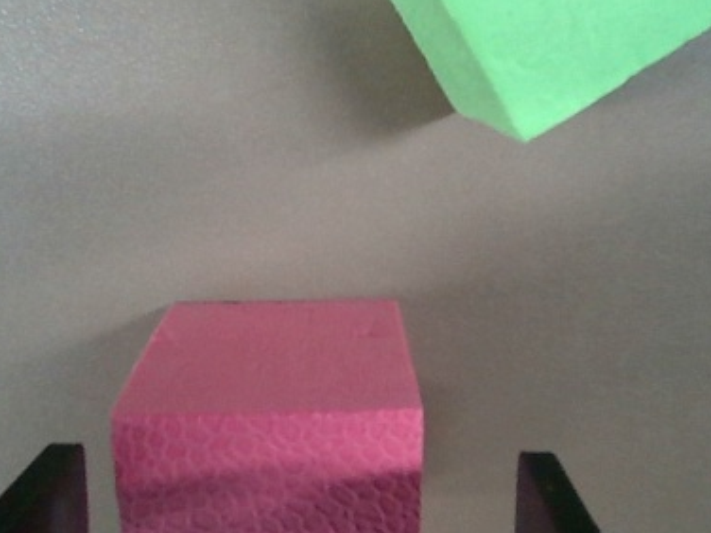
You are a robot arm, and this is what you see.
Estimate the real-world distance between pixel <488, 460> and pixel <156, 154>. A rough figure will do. 125 millimeters.
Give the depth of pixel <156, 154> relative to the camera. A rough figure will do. 183 millimeters.
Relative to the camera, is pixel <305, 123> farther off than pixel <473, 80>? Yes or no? Yes.
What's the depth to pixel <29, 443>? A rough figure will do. 206 millimeters.
